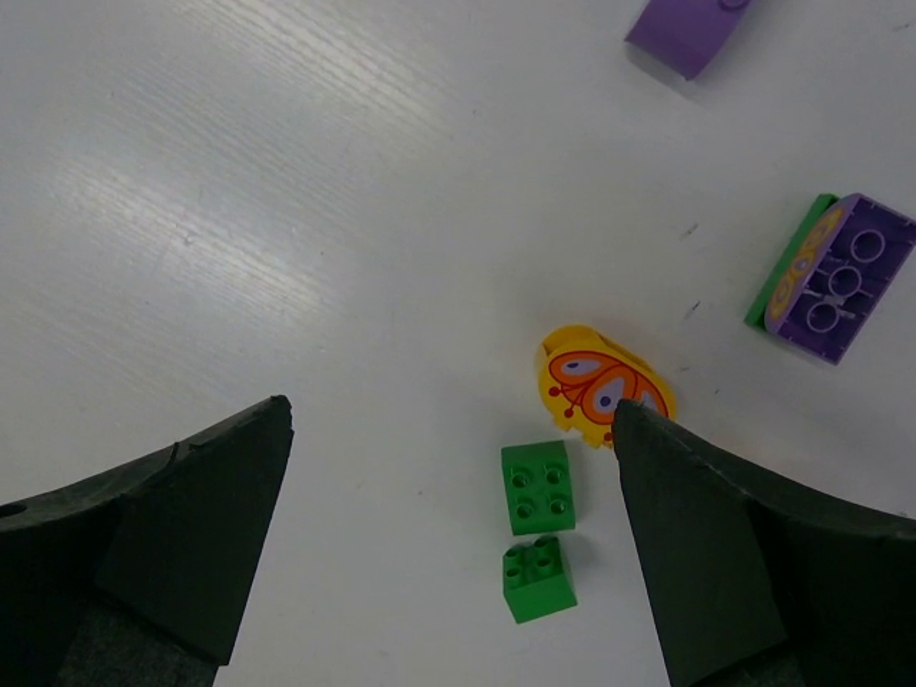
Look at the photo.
[request] How much does the wrist need to advance for the fingertips to be even with the purple brick at pixel (853,251)? A rough figure will do.
[reply] Looks like 9 centimetres.
[request] What lateral offset separates the purple brick at pixel (853,251) from the gripper's fingertips? A rough figure will do.
[reply] Close to 16 centimetres right.
